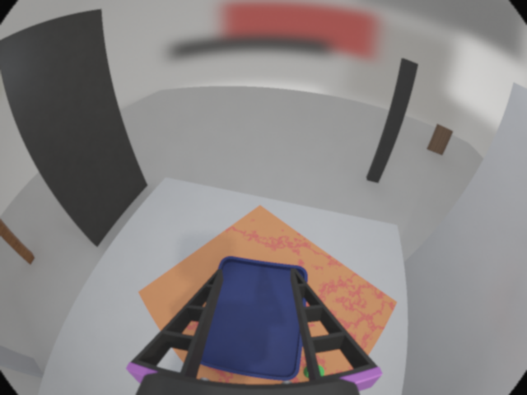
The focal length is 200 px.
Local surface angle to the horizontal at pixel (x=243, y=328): 0°
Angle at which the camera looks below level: 44°
